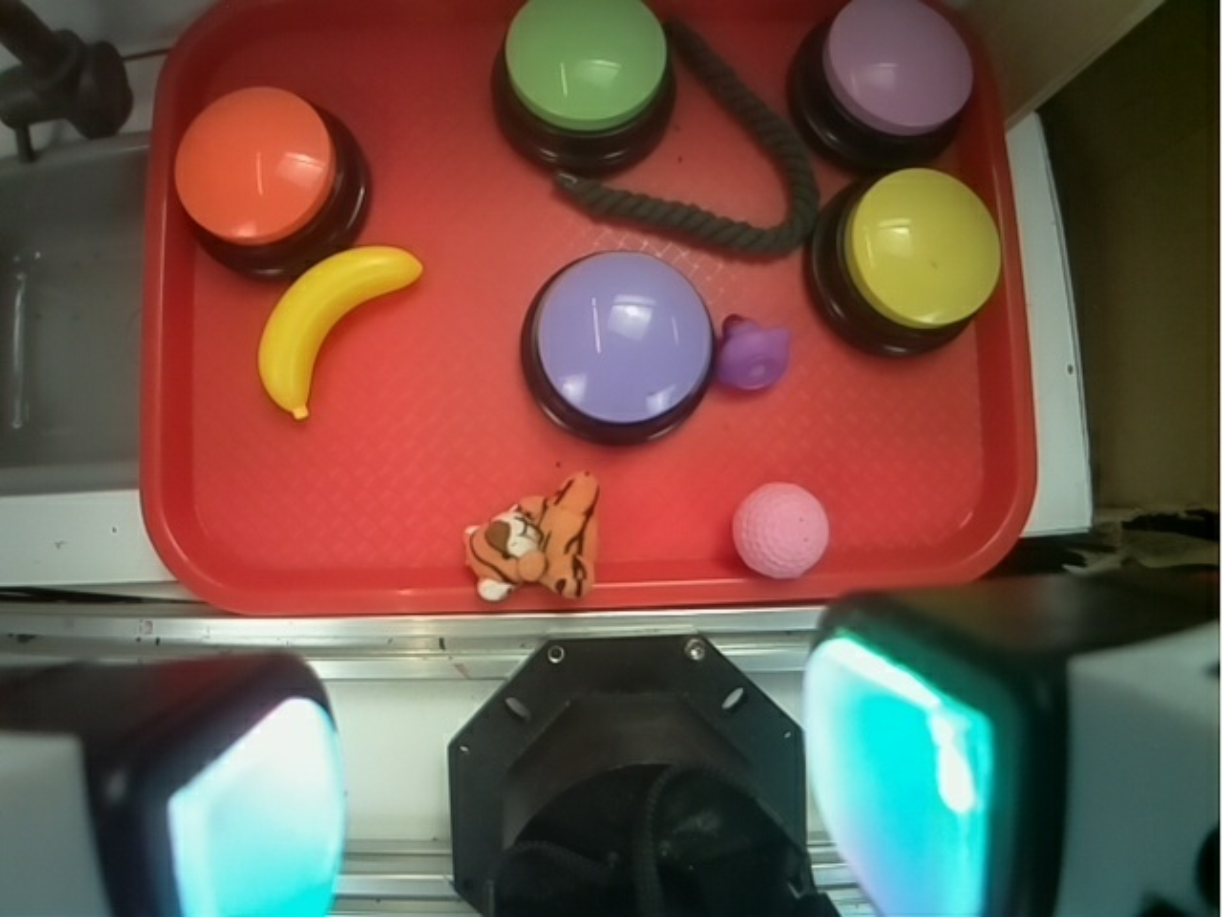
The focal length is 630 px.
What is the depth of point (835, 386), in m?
0.30
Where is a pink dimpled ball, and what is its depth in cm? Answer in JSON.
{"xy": [779, 532], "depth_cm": 26.8}
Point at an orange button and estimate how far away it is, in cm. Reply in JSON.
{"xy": [258, 169], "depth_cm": 26.7}
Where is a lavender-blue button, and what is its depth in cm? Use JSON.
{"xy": [621, 341], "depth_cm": 26.7}
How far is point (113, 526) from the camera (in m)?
0.30
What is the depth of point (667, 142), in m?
0.30
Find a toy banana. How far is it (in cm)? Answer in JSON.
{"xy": [327, 319], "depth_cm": 28.7}
